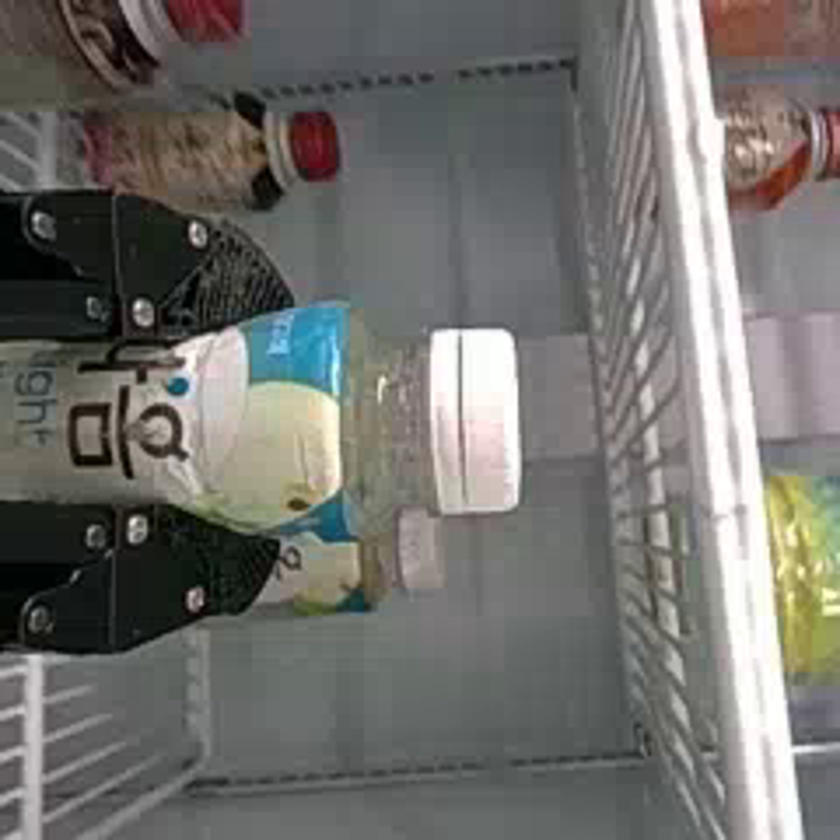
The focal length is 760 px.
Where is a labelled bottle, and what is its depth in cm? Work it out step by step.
Pixel: (222, 159)
Edge pixels: (85, 152), (337, 152)
Apparent size = 337 - 85 = 252 px
Real size ~ 12.7 cm
Distance from the camera = focal length * real size / apparent size = 760 * 12.7 / 252 = 38.3 cm
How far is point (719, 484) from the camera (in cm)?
17.2
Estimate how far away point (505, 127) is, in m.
0.551
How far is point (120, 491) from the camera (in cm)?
14.4
